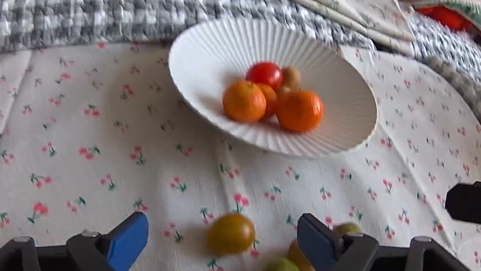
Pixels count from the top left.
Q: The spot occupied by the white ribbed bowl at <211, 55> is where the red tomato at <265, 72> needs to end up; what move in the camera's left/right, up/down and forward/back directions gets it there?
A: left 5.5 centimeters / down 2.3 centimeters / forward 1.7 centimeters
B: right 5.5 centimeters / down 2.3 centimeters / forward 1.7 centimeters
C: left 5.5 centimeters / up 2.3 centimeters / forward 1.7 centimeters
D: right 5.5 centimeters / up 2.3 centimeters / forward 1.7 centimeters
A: C: left 5.5 centimeters / up 2.3 centimeters / forward 1.7 centimeters
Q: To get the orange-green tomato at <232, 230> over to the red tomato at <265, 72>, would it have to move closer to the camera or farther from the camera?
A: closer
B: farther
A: B: farther
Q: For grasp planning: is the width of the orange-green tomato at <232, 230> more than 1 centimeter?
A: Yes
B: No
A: A: Yes
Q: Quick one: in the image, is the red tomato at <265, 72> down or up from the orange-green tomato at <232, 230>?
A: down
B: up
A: B: up
